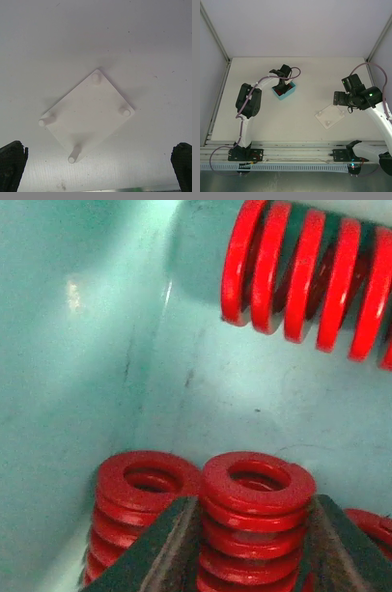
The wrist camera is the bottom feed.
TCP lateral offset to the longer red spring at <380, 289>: right by 25 millimeters
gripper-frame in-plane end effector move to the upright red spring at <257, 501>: right by 1 millimeter, up by 13 millimeters
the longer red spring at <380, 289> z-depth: 74 millimeters
